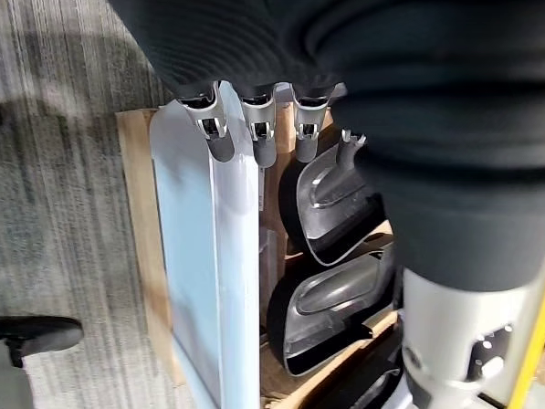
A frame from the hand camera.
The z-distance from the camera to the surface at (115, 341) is 69.2 centimeters.
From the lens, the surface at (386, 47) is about 5.0 centimeters away.
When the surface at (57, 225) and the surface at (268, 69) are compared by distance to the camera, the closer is the surface at (268, 69).
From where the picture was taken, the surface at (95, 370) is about 68.0 centimeters away.
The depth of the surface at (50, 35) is 55.3 centimeters.
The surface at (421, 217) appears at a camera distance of 6.5 centimeters.
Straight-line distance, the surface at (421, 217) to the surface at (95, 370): 86.5 centimeters.
